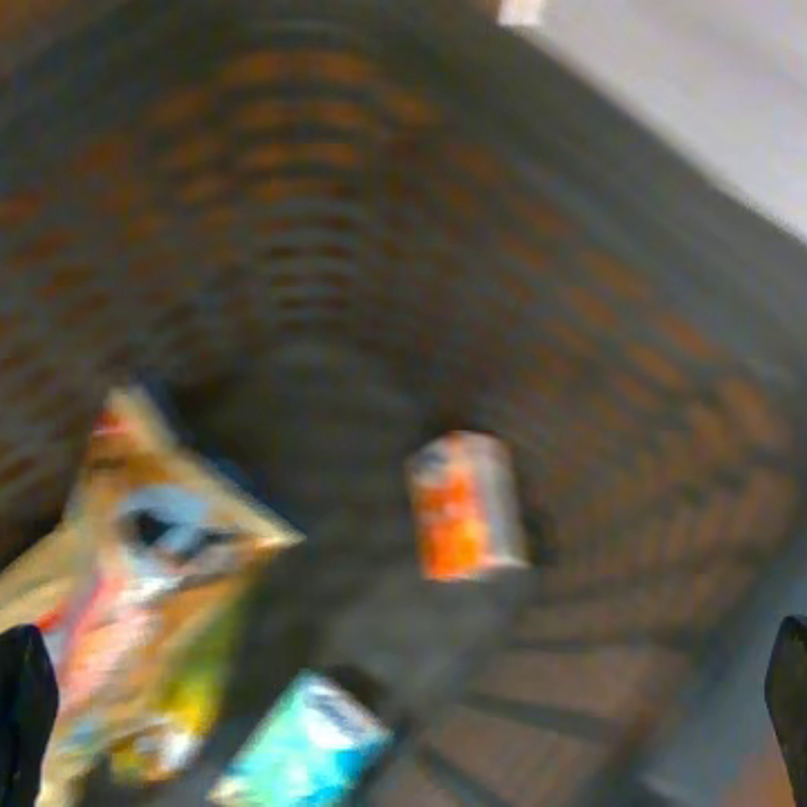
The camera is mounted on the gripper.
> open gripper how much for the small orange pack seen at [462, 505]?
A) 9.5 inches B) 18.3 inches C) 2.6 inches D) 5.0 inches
C
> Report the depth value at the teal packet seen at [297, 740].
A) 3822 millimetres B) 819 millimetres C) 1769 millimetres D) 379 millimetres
D
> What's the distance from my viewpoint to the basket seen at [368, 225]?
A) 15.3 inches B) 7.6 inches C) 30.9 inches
A
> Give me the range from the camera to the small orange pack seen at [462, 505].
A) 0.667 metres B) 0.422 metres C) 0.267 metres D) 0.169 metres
B
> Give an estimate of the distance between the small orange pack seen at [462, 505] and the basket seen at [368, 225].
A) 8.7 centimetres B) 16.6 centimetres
B
